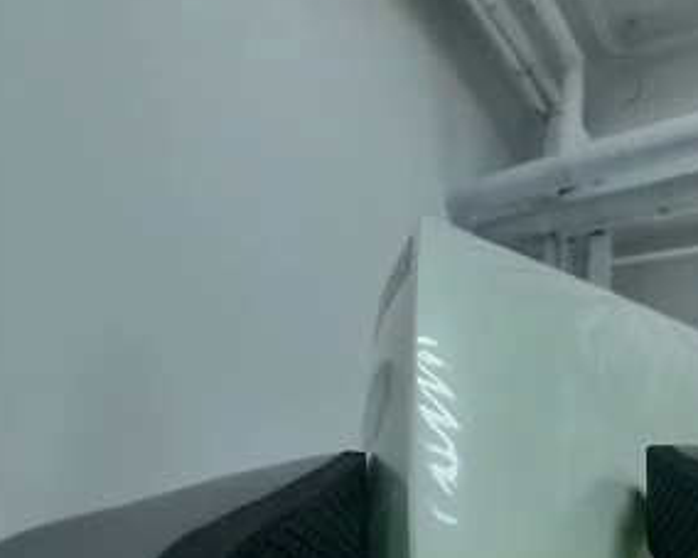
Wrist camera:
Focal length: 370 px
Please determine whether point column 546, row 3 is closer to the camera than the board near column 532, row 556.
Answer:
No
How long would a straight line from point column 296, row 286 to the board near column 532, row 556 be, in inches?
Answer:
37.2in
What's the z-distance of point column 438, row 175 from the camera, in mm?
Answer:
1327mm
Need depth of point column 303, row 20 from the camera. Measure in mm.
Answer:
1036mm
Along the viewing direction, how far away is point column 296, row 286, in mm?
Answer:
995mm
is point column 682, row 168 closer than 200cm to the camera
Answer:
Yes
